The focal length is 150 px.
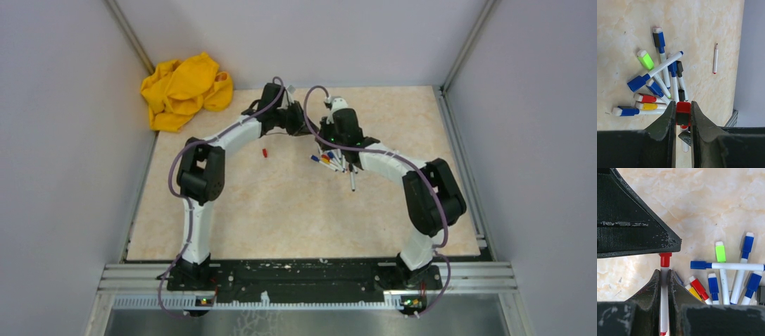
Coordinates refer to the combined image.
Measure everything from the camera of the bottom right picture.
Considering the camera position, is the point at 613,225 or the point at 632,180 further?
the point at 632,180

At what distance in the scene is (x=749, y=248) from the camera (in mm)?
224

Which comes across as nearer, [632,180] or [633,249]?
[633,249]

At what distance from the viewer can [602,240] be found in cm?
10.6

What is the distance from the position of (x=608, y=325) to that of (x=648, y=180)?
11.97 inches

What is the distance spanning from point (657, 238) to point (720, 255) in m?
0.13

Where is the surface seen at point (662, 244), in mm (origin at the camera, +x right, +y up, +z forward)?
(-16, 7, 129)

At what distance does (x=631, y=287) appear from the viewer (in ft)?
0.88

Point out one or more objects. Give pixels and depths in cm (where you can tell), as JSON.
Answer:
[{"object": "white pen", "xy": [664, 307]}, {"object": "red cap", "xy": [665, 259], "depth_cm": 13.8}]

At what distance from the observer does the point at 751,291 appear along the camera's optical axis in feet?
0.71

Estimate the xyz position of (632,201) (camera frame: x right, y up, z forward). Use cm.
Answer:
(-3.7, 3.9, 11.4)

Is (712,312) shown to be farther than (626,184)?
No

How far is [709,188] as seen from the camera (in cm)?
26.1

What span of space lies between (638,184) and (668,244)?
216 millimetres

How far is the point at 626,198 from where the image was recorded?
0.11 metres

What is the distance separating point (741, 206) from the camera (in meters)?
0.25

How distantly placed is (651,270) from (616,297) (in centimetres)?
8.5

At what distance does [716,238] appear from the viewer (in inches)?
9.74
